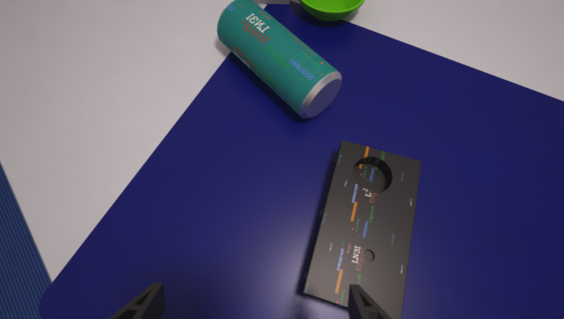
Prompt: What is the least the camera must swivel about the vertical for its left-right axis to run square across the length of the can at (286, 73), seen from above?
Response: About 43 deg.

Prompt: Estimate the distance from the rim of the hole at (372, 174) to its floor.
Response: About 1.5 centimetres.

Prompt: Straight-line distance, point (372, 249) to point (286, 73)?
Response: About 16.2 centimetres.

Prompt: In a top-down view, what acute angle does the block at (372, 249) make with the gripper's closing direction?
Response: About 73 deg.

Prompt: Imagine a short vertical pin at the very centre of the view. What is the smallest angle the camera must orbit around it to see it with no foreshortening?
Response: About 66 deg.

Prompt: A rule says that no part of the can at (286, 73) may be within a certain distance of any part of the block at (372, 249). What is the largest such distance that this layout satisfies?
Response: About 4.1 centimetres.

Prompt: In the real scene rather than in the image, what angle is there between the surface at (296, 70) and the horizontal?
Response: About 26 deg.

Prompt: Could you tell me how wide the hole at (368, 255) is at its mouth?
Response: About 0.9 centimetres.

